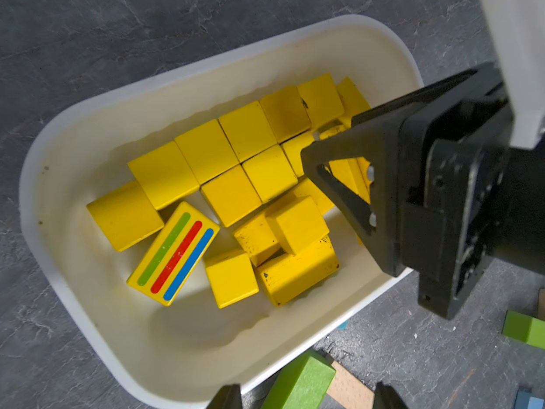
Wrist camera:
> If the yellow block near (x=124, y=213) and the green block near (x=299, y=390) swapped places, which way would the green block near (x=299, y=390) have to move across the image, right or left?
left
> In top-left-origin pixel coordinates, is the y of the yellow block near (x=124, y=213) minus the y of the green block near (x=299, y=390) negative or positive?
negative
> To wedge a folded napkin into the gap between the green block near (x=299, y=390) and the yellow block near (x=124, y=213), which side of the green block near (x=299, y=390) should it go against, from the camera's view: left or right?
left
